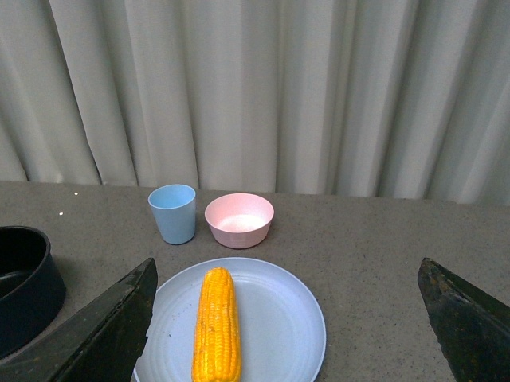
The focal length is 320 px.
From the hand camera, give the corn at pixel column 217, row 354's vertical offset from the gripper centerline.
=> Go 22.9 cm down.
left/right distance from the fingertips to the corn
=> It's 4.7 cm to the left.
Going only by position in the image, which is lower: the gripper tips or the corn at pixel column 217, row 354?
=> In the image, the corn at pixel column 217, row 354 appears lower than the gripper tips.
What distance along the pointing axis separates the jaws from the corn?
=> Still 11.9 cm.
